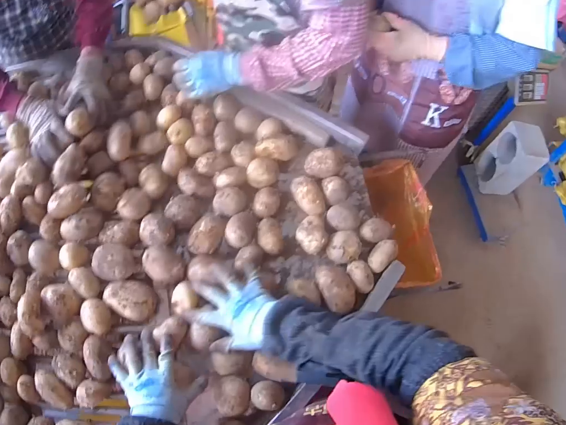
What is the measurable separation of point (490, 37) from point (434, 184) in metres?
1.20

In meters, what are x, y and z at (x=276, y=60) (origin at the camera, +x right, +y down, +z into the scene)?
(-0.010, -0.261, 0.544)

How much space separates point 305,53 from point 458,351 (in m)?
0.48

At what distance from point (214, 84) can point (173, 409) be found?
1.796 ft

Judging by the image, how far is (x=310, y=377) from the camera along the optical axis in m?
0.43

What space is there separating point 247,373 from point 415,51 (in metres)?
0.66

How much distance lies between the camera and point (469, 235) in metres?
1.45

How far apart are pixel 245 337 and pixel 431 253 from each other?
452mm

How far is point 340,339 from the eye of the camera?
375 mm

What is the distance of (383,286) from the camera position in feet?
1.83

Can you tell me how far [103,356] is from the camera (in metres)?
0.46

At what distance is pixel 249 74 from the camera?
1.846ft

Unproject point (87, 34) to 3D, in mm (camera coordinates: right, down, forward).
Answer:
(-447, -395, 599)

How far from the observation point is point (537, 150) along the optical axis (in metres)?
1.07

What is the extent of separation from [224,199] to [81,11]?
573 millimetres

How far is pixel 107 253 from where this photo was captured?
51.2 centimetres

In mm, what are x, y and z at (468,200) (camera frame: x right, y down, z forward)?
(890, -39, 1450)

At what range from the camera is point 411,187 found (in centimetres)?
75.1
